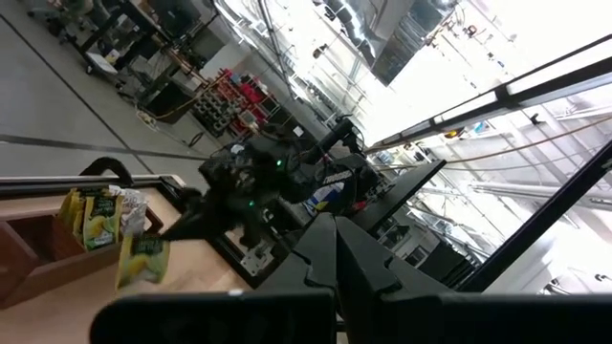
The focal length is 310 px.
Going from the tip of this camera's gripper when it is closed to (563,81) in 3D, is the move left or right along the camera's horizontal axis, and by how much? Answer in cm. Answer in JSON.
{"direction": "right", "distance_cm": 118.5}

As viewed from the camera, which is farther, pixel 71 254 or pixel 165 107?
pixel 165 107

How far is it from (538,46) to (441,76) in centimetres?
97.3

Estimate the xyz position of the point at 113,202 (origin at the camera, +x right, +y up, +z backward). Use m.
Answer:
(-0.270, -0.038, -0.424)

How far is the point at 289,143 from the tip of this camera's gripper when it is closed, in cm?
38.1

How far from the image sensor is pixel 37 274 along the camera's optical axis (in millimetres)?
315

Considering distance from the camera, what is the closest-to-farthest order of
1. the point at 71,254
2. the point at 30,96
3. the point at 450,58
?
the point at 71,254 < the point at 30,96 < the point at 450,58

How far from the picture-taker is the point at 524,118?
8.887 feet

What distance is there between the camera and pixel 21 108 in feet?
6.239

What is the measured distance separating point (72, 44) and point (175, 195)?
3.543 m

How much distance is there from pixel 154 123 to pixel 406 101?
2.961 meters

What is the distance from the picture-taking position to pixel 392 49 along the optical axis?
10.098 ft

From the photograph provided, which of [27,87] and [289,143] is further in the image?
[27,87]

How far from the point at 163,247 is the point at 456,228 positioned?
13.801 feet

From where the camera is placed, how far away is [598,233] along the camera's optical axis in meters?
2.651

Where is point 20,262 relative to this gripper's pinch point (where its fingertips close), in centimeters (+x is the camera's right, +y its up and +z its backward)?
(-29.3, -6.7, -19.1)

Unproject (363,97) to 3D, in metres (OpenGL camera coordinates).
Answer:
(0.746, 1.042, -4.193)

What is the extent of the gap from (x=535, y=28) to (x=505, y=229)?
2.367m

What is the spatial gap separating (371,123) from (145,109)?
2794mm

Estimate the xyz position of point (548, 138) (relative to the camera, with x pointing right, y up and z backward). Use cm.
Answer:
(202.9, 31.2, -259.5)

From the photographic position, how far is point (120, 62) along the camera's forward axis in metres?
3.400

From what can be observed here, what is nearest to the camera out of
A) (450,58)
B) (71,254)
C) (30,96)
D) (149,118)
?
(71,254)

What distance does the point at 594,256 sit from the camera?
272.5 cm

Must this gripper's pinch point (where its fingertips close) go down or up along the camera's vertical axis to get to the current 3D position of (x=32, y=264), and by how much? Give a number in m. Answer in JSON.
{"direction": "down", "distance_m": 0.070}

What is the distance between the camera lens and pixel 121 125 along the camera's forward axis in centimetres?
279.1

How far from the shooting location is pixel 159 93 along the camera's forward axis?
138.65 inches

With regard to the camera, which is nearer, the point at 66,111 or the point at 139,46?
the point at 66,111
